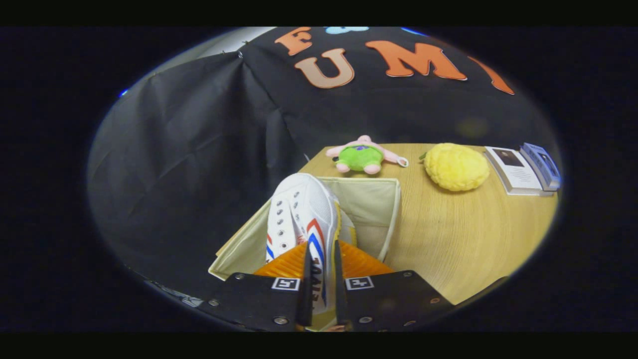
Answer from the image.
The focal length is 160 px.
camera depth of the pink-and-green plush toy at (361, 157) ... 416 millimetres
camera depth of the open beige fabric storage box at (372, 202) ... 226 millimetres
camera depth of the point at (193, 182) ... 580 millimetres
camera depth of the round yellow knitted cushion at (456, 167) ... 239 millimetres
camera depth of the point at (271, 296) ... 57 millimetres
